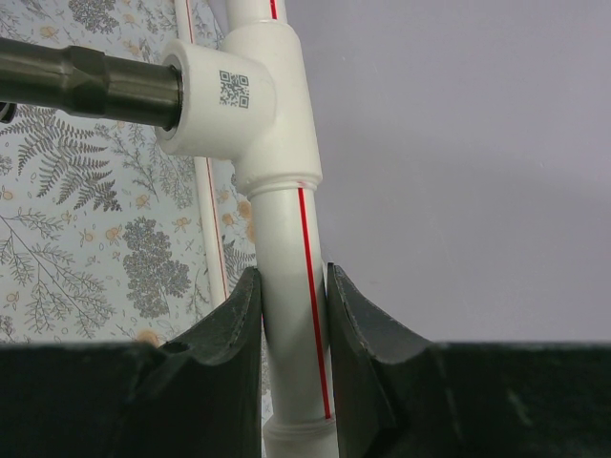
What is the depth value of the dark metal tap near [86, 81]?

Around 10.4cm.

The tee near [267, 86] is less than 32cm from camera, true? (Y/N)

Y.

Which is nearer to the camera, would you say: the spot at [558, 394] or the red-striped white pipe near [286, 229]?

The spot at [558, 394].

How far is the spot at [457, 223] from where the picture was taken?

Around 55.1cm.

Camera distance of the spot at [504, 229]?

Around 51.6cm.

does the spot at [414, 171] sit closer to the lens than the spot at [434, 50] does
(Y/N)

N.

